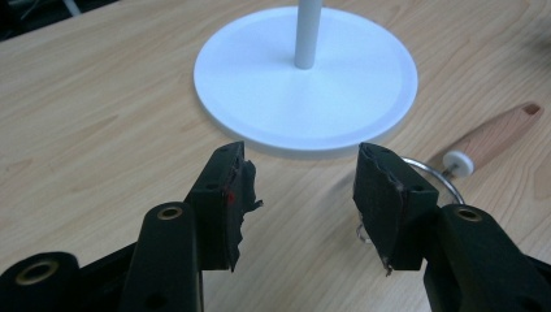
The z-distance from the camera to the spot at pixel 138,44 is 303 mm.
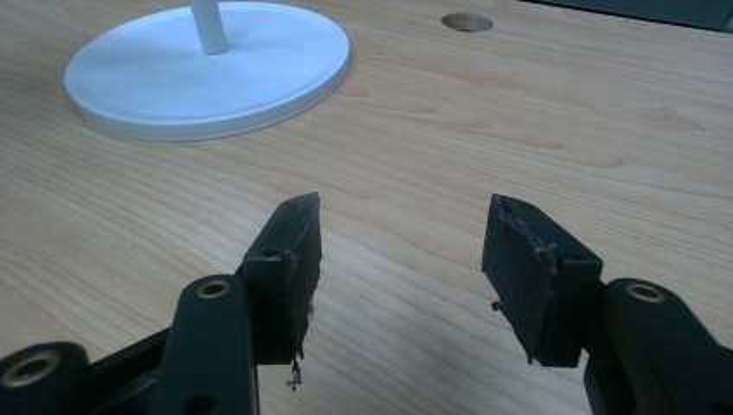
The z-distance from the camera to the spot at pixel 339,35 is 302 mm.
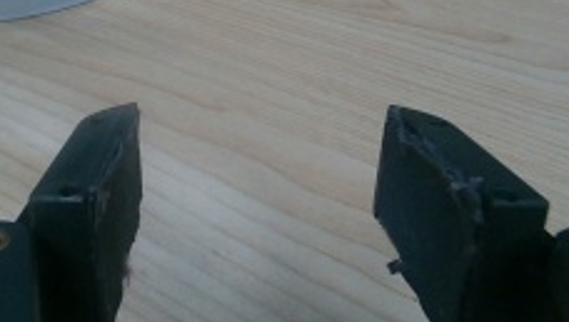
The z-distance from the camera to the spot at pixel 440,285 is 87 mm.
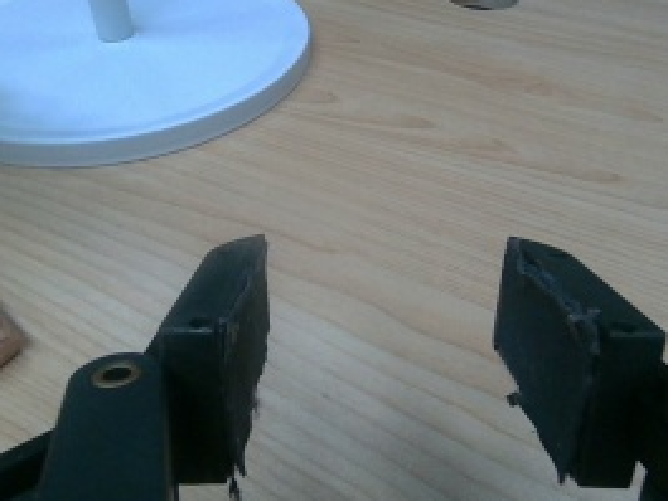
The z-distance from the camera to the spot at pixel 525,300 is 92 mm.
